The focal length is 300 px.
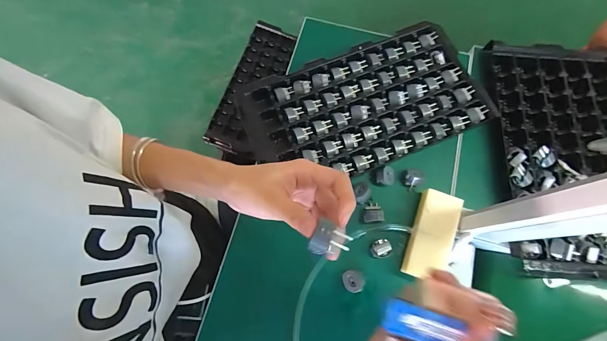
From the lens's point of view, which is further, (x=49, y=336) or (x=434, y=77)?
(x=434, y=77)

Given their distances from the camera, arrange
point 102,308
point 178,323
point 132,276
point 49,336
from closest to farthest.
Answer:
point 49,336
point 102,308
point 132,276
point 178,323

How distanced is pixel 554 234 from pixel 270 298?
341 mm

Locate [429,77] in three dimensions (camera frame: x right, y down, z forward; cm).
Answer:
(20.1, -14.9, 48.4)

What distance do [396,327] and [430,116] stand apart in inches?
13.32

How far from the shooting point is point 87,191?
236 millimetres

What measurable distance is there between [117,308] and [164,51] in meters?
1.536

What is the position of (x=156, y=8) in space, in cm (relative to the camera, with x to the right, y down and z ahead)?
(-74.8, -82.4, 154.1)

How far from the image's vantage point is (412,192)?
0.452 m

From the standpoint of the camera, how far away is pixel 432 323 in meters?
0.225

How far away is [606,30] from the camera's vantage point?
51.9 centimetres

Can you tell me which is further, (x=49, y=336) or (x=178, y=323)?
(x=178, y=323)

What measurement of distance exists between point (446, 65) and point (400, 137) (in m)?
0.151

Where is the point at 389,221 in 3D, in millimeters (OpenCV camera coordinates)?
(124, 73, 433)

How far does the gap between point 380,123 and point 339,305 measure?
0.271m

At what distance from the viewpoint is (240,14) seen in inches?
62.16

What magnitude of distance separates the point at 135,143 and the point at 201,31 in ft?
4.632

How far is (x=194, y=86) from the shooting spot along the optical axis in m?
1.456

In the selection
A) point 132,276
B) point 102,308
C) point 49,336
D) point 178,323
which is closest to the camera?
point 49,336

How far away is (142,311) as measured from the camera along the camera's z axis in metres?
0.269

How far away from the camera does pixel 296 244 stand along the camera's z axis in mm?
431

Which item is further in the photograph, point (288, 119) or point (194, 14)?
point (194, 14)

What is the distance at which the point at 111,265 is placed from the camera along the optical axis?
24.6 cm
